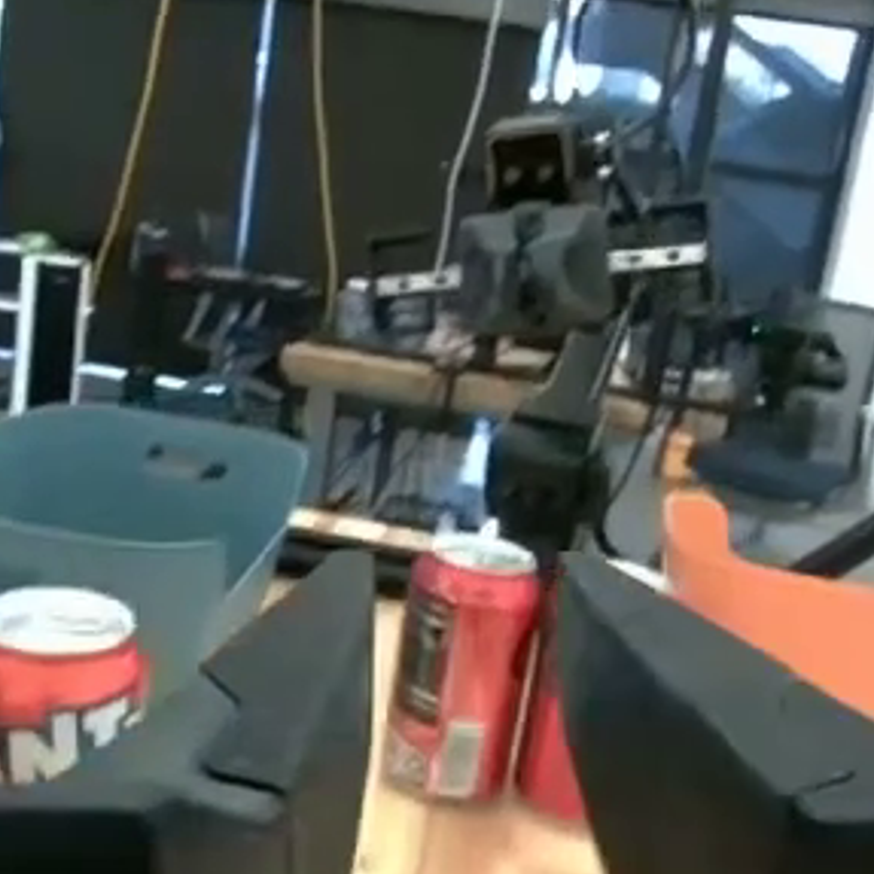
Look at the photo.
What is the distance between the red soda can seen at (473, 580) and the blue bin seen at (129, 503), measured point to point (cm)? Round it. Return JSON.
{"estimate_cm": 33}

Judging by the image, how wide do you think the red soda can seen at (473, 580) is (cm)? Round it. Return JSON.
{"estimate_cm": 6}

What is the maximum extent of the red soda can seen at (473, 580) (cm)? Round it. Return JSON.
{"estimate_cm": 13}

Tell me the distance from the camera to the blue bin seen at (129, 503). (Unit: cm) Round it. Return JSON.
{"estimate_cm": 71}

